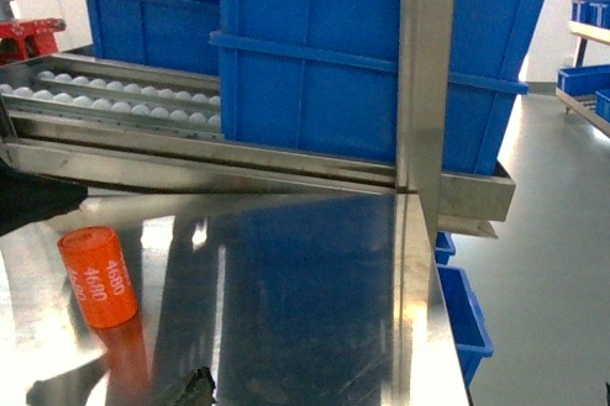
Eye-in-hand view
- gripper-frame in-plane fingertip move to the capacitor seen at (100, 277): Left: 24.5 centimetres, then down: 15.0 centimetres
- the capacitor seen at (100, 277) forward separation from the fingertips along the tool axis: 28.8 centimetres
